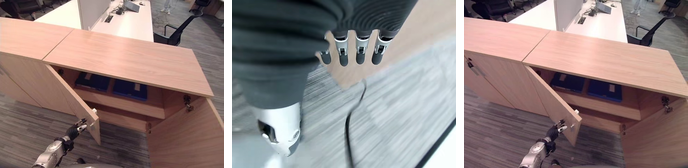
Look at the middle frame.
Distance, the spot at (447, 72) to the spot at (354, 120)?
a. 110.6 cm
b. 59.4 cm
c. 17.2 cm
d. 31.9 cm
a.

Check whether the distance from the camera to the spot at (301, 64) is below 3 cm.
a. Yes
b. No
b.

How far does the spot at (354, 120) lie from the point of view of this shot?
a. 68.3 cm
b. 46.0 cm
a.

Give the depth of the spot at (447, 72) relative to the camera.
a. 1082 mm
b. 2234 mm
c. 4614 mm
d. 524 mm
a.

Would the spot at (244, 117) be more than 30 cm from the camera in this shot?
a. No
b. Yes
b.

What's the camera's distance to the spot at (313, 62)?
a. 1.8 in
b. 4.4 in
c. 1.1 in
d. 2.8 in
d.

